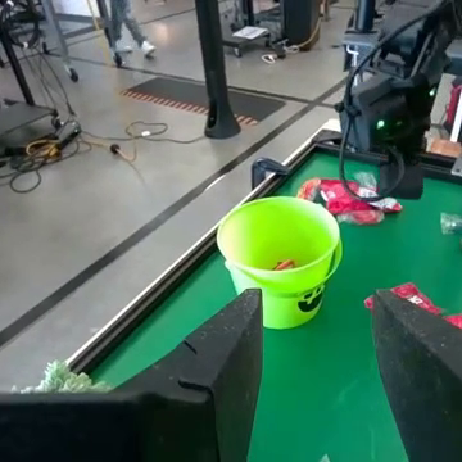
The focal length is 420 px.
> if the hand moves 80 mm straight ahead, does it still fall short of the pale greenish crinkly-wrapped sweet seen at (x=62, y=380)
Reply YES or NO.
YES
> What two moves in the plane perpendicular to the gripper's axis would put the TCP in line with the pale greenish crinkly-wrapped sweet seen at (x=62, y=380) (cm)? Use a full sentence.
The alignment correction needed for the pale greenish crinkly-wrapped sweet seen at (x=62, y=380) in the gripper's frame is 18.7 cm to the left and 16.8 cm down.
